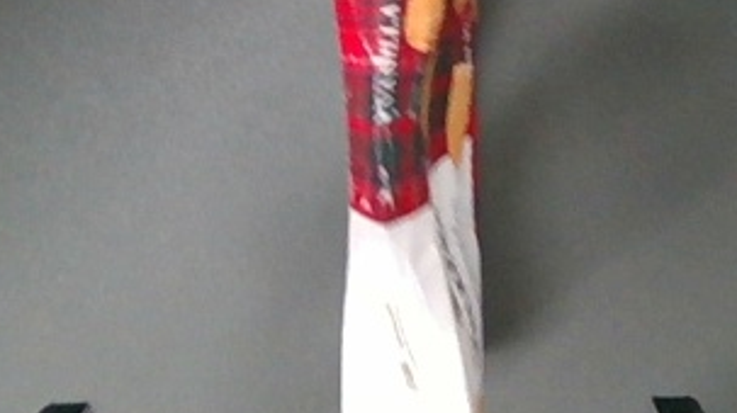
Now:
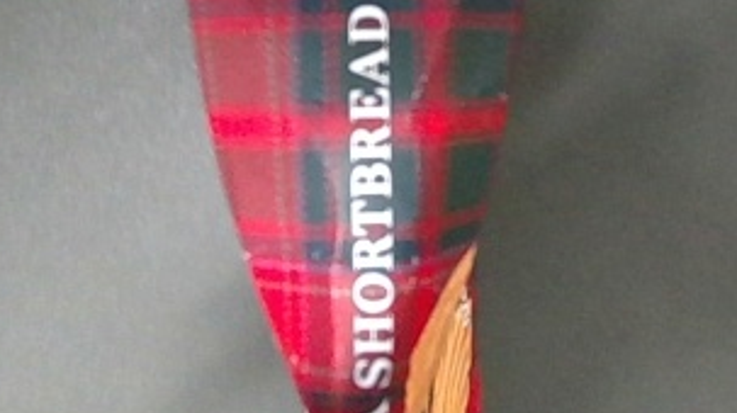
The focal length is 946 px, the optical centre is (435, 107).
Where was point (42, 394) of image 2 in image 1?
[182, 198]
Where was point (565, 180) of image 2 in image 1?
[516, 12]
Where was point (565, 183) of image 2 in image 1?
[516, 13]
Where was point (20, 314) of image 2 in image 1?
[162, 145]
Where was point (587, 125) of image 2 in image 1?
out of view
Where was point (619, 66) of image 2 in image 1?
out of view
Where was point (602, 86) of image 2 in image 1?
out of view
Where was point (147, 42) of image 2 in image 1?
out of view
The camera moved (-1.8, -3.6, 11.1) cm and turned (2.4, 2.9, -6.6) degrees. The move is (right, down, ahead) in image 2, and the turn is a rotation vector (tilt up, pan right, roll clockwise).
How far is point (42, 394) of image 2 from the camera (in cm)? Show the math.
Match in image 1: (182, 198)
Lens distortion: small
Without the rotation = (182, 198) rotated by (-2.4, -2.9, 6.6) degrees = (117, 207)
Disparity in y = 207 - 394 = -187 px
Pixels from centre = 207 - 107 = 100 px
Depth = (focal length * move down - pixels from centre * move ahead) / disparity = (946 * (-3.6) - 100 * 11.1) / (-187) = (-3405.6 - 1110) / (-187) = -4515.6 / (-187) = 24.1 cm
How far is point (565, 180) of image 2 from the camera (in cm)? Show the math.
Match in image 1: (516, 12)
Lens distortion: small
Without the rotation = (516, 12) rotated by (-2.4, -2.9, 6.6) degrees = (476, 59)
Disparity in y = 59 - 180 = -121 px
Pixels from centre = 59 - 107 = -48 px
Depth = (focal length * move down - pixels from centre * move ahead) / disparity = (946 * (-3.6) - (-48) * 11.1) / (-121) = (-3405.6 - (-532.8)) / (-121) = -2872.8 / (-121) = 23.7 cm
